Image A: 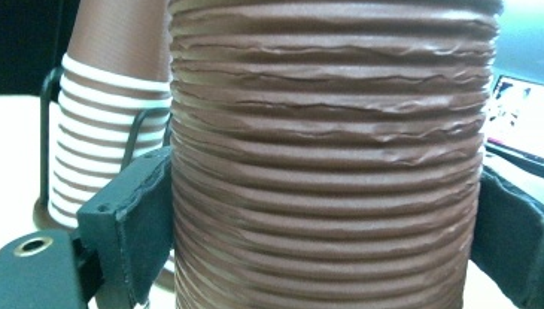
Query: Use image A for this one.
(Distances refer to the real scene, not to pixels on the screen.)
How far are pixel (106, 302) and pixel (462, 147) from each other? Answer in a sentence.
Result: The real-world distance between pixel (106, 302) and pixel (462, 147) is approximately 0.078 m.
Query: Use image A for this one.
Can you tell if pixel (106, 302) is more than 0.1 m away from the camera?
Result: Nope.
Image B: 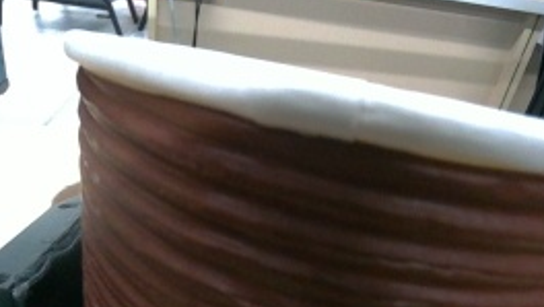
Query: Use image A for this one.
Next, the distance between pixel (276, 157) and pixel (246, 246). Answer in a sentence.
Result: A string stretched from pixel (276, 157) to pixel (246, 246) would measure 0.018 m.
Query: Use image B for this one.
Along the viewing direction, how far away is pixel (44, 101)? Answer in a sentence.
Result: Seen from the camera, pixel (44, 101) lies at a depth of 2.000 m.
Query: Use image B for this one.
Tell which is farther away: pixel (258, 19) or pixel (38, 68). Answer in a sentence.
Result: Out of pixel (258, 19) and pixel (38, 68), the one further from the camera is pixel (38, 68).
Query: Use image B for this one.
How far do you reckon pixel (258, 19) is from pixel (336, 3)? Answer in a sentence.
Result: In the real scene, pixel (258, 19) and pixel (336, 3) are separated by 0.243 m, point to point.
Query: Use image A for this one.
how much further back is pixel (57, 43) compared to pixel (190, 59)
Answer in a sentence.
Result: The camera's distance to pixel (57, 43) is greater than its distance to pixel (190, 59) by 1.195 m.
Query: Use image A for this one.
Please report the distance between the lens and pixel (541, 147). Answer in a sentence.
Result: Along the camera's viewing axis, pixel (541, 147) is 1.552 m out.
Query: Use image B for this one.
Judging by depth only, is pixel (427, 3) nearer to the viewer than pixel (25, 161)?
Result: Nope.
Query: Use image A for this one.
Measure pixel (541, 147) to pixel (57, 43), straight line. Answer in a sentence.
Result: The segment joining pixel (541, 147) and pixel (57, 43) has a length of 2.229 m.
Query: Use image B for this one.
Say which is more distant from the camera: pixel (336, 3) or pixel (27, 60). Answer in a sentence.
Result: Between pixel (336, 3) and pixel (27, 60), the one lying at greater depth is pixel (27, 60).
